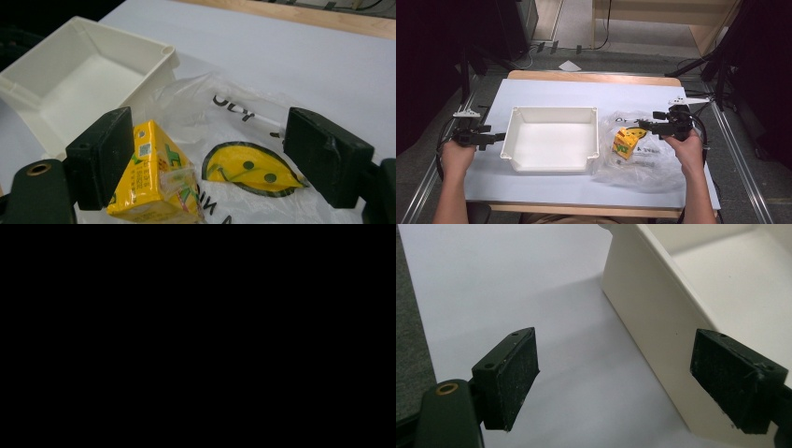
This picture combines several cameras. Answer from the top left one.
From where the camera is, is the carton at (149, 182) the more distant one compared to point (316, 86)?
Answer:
No.
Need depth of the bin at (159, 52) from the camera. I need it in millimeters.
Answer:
285mm.
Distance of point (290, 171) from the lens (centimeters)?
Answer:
20.8cm.
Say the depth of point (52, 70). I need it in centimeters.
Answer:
40.8cm.
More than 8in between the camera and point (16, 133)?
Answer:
Yes.
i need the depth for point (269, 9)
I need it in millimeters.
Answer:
405mm.
